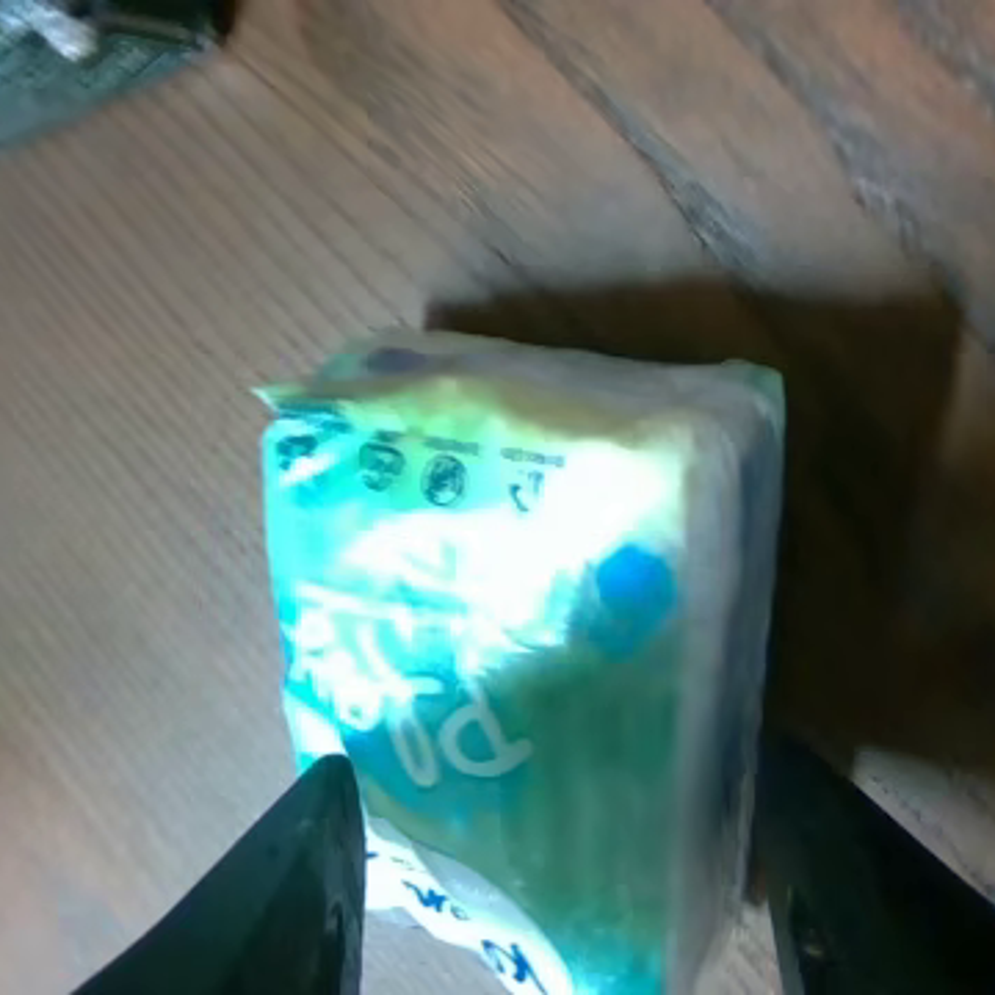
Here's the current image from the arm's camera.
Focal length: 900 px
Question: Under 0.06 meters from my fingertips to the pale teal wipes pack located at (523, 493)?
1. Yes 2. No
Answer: 1

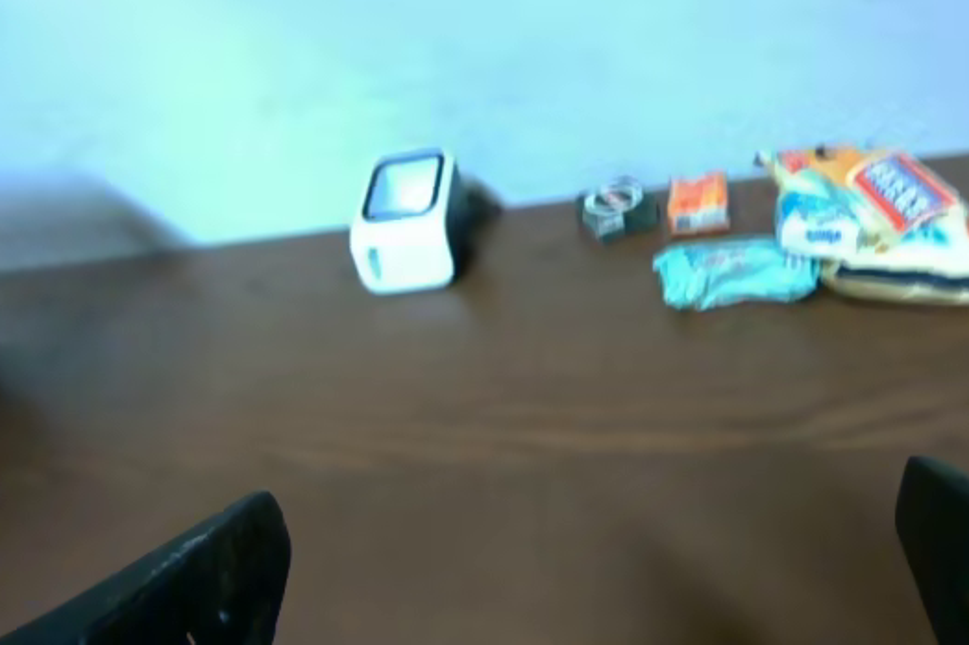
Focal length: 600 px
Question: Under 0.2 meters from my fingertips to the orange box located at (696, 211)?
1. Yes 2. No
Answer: 2

